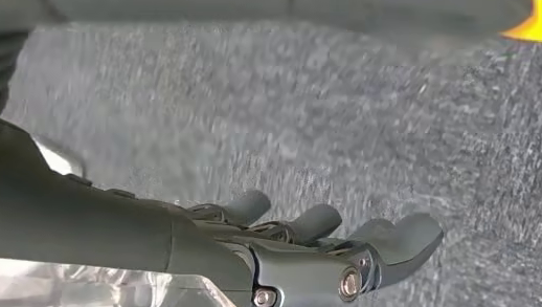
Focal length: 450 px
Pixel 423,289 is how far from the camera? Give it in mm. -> approximately 673 millimetres
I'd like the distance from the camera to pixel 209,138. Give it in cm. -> approximately 92.4 centimetres
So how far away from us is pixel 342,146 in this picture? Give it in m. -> approximately 0.745 metres
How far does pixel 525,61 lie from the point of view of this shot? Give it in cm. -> approximately 57.1 centimetres
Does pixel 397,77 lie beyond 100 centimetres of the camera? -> no
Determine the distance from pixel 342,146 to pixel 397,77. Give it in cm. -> approximately 14.5 centimetres
